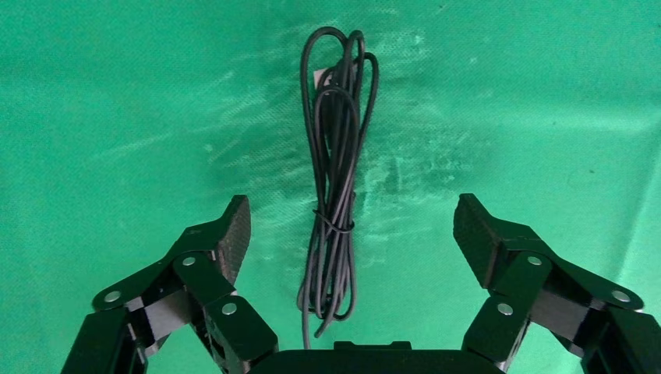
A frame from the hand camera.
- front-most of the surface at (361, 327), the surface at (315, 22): surface at (315, 22)
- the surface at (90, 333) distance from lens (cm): 7.8
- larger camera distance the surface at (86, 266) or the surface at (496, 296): surface at (86, 266)
